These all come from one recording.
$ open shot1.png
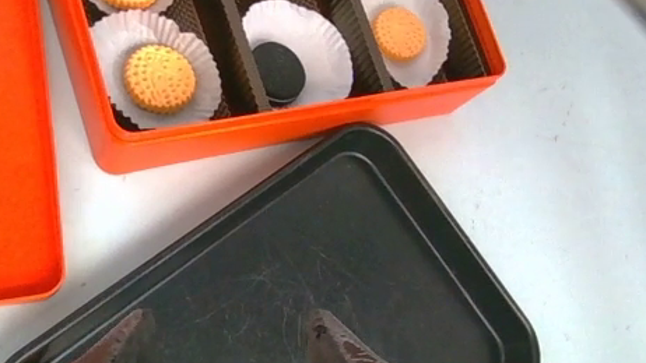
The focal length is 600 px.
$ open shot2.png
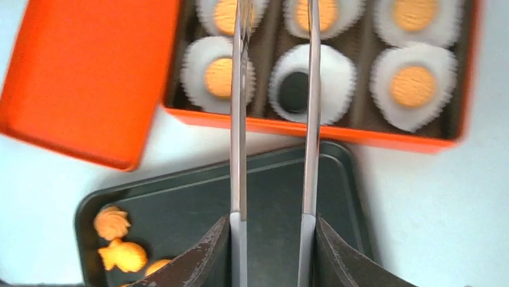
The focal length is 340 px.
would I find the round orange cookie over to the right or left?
Right.
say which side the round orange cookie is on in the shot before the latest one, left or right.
Left.
